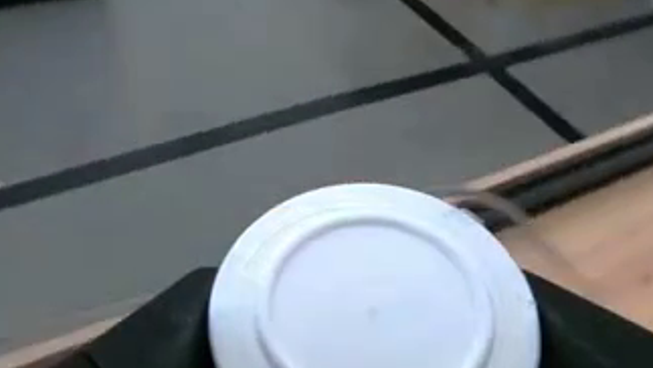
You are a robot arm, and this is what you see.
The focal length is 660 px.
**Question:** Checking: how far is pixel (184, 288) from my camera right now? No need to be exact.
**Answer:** 10 centimeters.

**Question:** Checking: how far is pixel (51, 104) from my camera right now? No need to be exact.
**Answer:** 170 centimeters.

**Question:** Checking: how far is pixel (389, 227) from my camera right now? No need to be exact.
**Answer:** 10 centimeters.

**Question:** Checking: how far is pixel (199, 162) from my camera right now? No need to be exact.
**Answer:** 161 centimeters.

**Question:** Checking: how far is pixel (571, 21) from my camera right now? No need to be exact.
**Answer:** 233 centimeters.

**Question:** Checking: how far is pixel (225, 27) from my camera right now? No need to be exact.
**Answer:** 206 centimeters.

